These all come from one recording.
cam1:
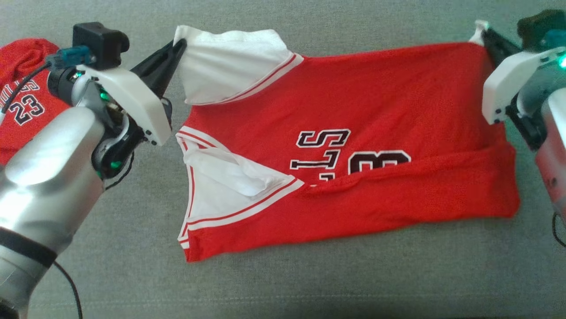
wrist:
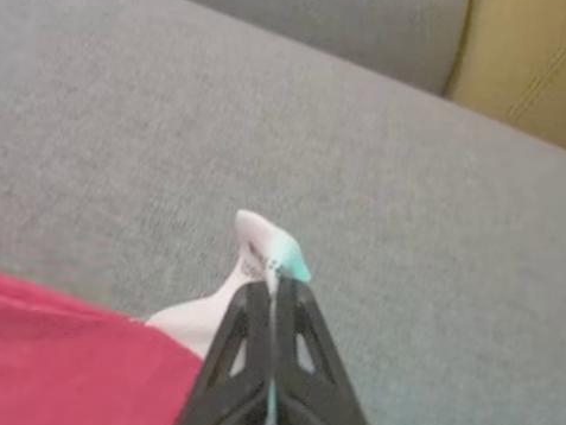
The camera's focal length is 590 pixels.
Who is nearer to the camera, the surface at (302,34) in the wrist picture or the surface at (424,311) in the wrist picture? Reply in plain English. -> The surface at (424,311) in the wrist picture sits closer.
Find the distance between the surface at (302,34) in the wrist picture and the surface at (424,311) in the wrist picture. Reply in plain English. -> About 26.2 cm.
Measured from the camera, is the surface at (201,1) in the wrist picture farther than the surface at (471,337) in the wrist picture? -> Yes.
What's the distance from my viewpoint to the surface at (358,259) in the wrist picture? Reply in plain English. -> It's 19.8 cm away.
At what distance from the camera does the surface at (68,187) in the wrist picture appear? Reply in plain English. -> Maybe 18.2 cm.
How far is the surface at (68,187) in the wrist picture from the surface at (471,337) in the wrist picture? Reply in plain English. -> Around 13.9 cm.
